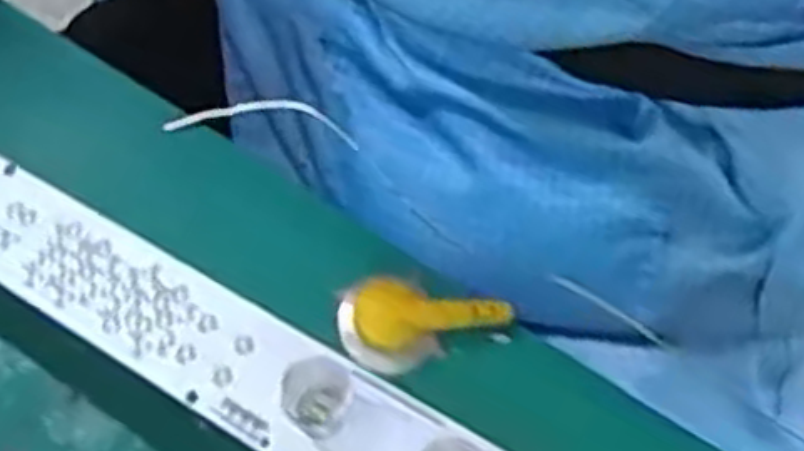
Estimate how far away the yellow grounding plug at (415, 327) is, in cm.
27.4
